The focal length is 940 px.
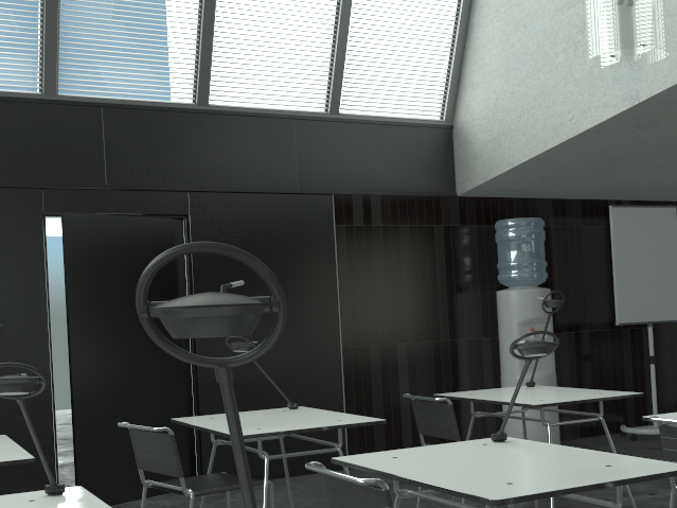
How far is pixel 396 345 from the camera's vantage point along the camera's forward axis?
22.7 ft

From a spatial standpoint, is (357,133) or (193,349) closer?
(193,349)

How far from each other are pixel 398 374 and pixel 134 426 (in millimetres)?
3274

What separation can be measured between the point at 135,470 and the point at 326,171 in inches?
96.9

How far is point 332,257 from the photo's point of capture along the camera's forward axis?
675 cm

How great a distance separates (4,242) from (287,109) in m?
2.14

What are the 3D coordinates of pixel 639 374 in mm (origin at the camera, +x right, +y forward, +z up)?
(2584, 7981, -1037)

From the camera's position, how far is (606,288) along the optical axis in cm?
788

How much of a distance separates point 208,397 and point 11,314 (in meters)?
1.37

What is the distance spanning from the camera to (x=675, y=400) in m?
8.15

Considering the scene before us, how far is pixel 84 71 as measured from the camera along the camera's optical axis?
6.06 m

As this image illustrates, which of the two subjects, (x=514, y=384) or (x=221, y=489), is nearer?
(x=221, y=489)

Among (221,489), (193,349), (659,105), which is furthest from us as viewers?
(193,349)

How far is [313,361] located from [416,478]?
4052 mm

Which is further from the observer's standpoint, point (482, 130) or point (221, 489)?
point (482, 130)

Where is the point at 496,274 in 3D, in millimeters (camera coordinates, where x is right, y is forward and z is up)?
(1243, 7374, -160)

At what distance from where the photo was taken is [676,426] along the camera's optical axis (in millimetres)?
3318

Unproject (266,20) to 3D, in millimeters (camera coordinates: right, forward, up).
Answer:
(-490, 6515, 1585)

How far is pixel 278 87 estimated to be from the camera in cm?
667

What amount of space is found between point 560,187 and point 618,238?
0.64 metres

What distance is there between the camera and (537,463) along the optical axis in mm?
2731

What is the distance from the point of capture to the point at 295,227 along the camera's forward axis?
21.8 feet

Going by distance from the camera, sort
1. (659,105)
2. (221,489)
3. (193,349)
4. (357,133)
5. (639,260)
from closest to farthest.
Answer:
(221,489)
(659,105)
(193,349)
(357,133)
(639,260)
